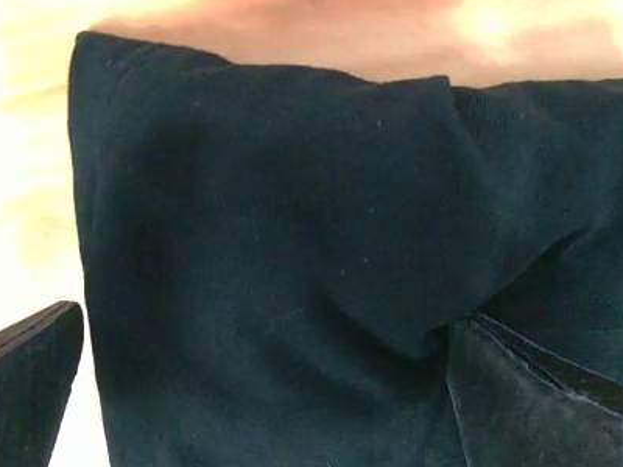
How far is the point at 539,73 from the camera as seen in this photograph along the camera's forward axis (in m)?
0.140

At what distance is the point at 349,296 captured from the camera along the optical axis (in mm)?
134

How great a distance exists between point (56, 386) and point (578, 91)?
0.131 meters

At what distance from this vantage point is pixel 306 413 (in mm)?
140

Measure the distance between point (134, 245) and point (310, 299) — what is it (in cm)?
4.4

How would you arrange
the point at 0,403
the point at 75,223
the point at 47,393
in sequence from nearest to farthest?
the point at 0,403, the point at 47,393, the point at 75,223

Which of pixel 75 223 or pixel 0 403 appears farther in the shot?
pixel 75 223

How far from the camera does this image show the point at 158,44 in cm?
14.5

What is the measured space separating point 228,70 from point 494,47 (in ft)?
0.199

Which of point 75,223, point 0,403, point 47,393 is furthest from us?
point 75,223

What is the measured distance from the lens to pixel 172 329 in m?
0.142

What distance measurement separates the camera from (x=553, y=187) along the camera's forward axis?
0.422 ft

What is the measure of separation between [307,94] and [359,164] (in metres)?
0.019

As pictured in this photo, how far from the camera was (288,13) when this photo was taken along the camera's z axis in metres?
0.143

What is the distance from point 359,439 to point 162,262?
0.202 ft

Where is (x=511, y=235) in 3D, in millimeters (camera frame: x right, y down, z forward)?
(42, 1, 129)

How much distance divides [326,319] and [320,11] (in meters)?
0.071

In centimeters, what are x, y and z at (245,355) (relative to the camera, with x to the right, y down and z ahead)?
(-1.5, 2.8, 13.9)

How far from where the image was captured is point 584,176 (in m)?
0.129

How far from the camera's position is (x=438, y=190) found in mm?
128

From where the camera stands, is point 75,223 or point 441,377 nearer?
point 441,377

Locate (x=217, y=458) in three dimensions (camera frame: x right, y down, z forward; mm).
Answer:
(-23, 54, 143)

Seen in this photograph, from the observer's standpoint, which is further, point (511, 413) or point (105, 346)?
point (105, 346)
